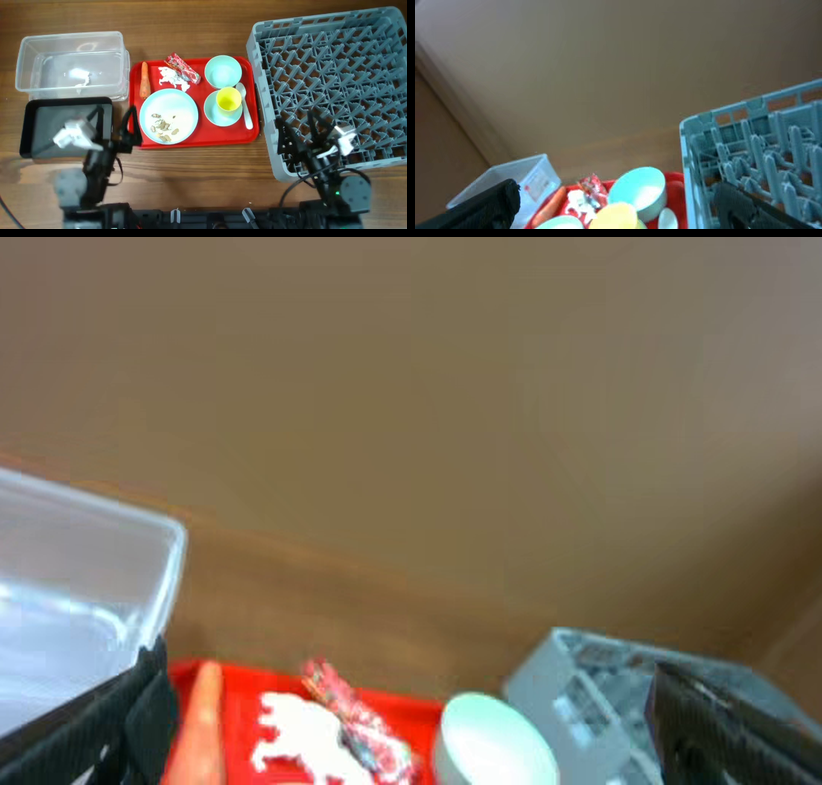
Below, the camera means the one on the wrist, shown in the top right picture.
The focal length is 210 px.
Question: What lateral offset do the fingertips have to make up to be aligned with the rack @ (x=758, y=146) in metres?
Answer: 0.225m to the right.

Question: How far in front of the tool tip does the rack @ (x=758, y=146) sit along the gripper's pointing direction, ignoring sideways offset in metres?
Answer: The rack @ (x=758, y=146): 0.205m.

